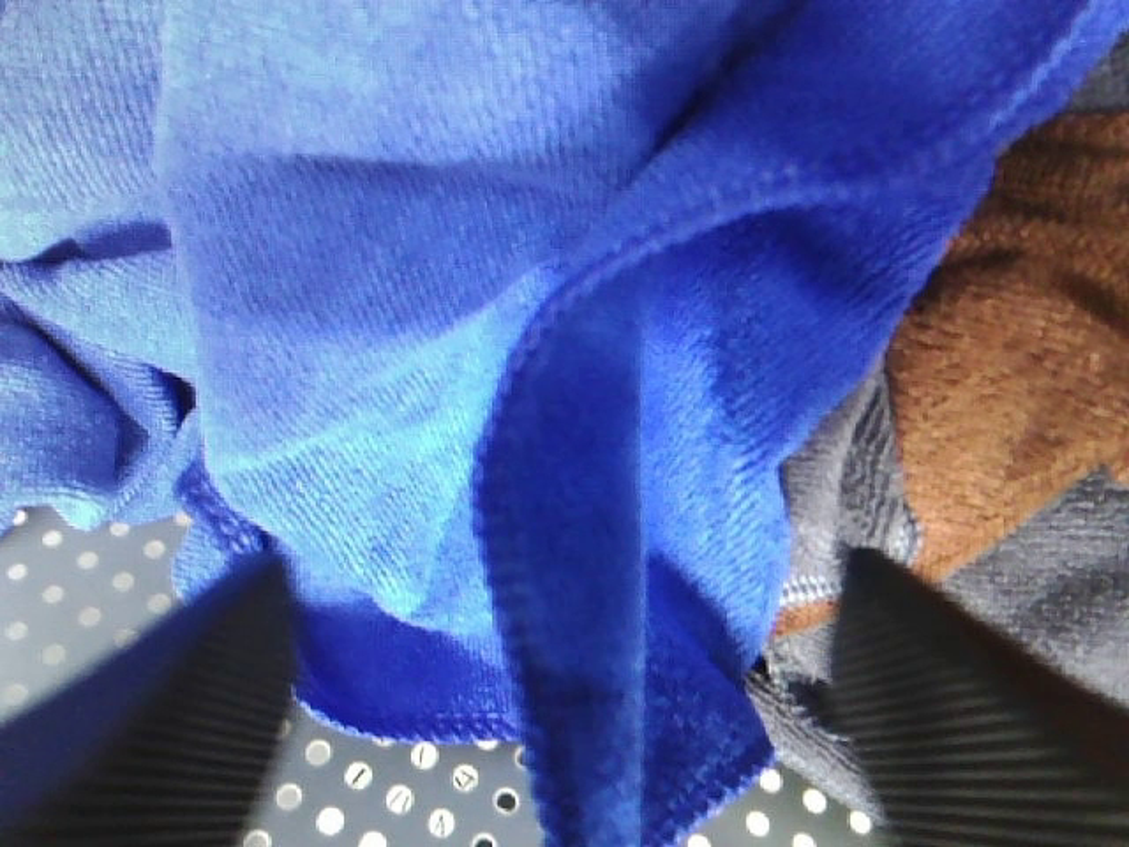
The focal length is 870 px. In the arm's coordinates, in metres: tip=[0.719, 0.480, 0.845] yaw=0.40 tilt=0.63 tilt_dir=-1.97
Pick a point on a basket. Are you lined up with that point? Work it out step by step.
Basket: pixel (73, 551)
Going straight down, the gripper lands at: (652, 457)
Offset right in the picture: about -0.125 m
Offset up in the picture: about -0.071 m
Picture right, in the arm's axes = (cos(yaw), sin(yaw)) = (cos(0.40), sin(0.40)) = (0.921, 0.389)
Picture up, in the arm's axes = (-sin(yaw), cos(yaw)) = (-0.389, 0.921)
Move = offset right * picture right + offset up * picture up = -0.125 * (0.921, 0.389) + (-0.071) * (-0.389, 0.921) = (-0.088, -0.114) m
Goal = tip + move = (0.719, 0.480) + (-0.088, -0.114) = (0.631, 0.366) m
Length of the move = sqrt((-0.088)^2 + (-0.114)^2) = 0.144 m
Lined up (within 0.02 m)? 0.144 >= 0.02, so no
